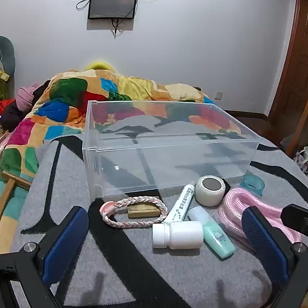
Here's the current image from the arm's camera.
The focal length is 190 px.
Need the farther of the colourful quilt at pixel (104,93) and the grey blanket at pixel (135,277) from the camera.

colourful quilt

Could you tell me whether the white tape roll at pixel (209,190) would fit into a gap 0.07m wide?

Yes

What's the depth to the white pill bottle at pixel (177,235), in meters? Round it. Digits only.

0.16

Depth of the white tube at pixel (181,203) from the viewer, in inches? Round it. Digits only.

8

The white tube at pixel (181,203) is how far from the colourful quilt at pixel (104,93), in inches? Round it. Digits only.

26

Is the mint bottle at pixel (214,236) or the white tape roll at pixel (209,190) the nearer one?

mint bottle

